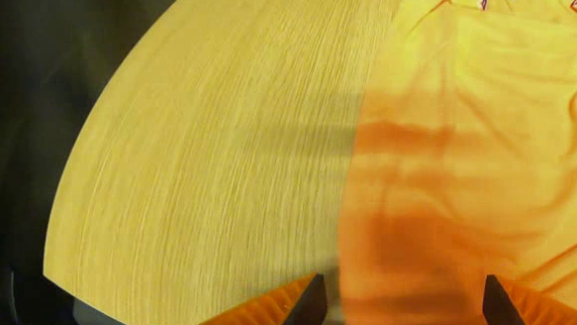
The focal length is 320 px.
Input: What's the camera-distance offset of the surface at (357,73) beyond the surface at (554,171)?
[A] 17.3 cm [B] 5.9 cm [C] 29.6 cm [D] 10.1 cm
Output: D
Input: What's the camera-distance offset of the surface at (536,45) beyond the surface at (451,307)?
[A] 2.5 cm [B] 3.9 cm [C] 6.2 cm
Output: C
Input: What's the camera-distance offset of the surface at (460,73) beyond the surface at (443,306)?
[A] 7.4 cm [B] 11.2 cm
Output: A
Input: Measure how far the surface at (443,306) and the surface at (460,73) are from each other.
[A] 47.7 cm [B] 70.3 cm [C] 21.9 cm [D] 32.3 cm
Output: C
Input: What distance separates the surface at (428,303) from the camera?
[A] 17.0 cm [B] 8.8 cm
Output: A
